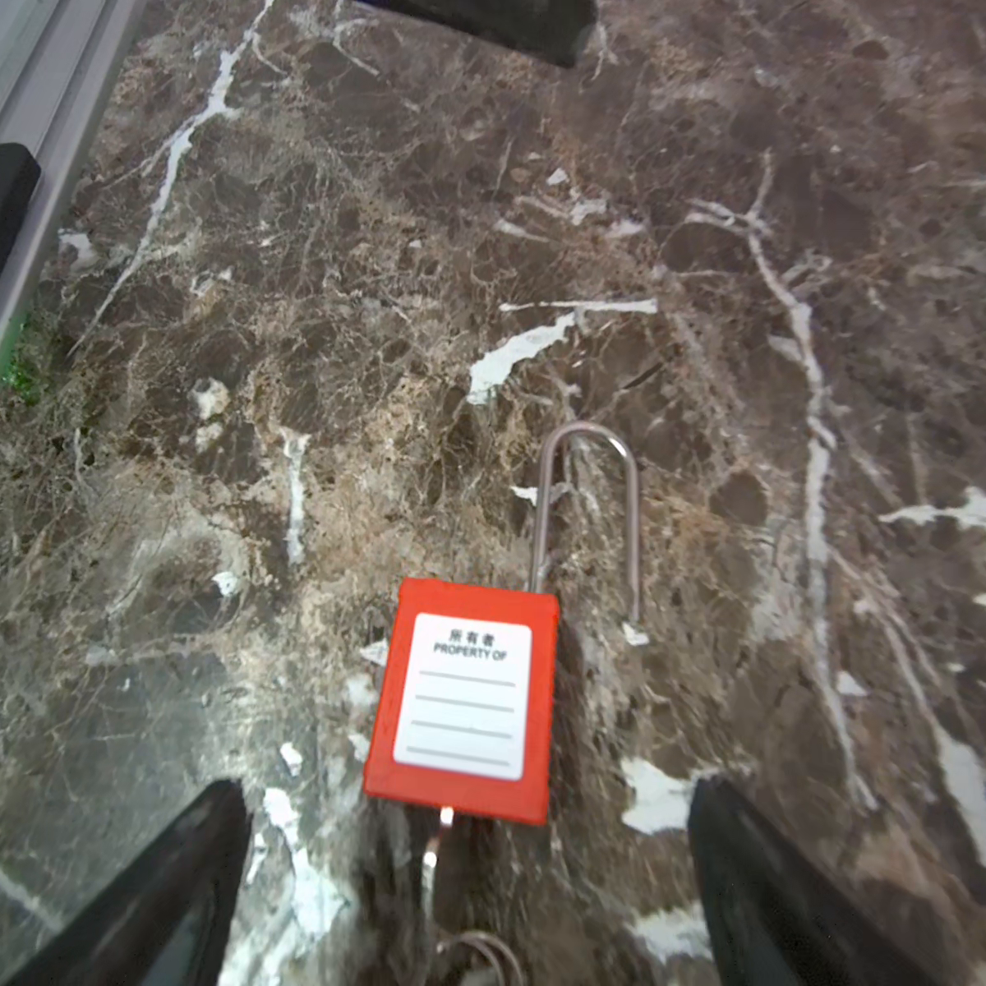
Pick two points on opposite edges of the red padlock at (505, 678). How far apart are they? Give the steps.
True size ~ 9.5 cm
Edges: (479, 815), (553, 432)
Size in the image = sqrt((553 - 479)**2 + (815 - 432)**2) = 390 px
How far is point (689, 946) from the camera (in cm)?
11.6
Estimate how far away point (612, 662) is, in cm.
14.3
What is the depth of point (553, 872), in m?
0.124
